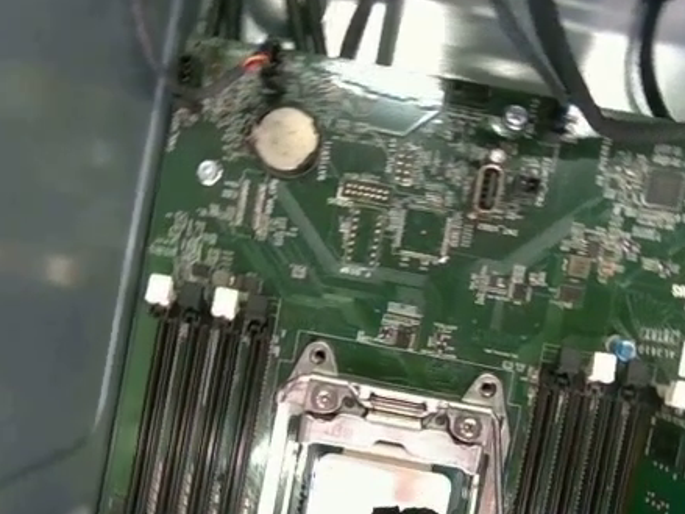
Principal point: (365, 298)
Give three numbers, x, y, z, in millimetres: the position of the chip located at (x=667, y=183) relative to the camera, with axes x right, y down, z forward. [97, -37, 199]
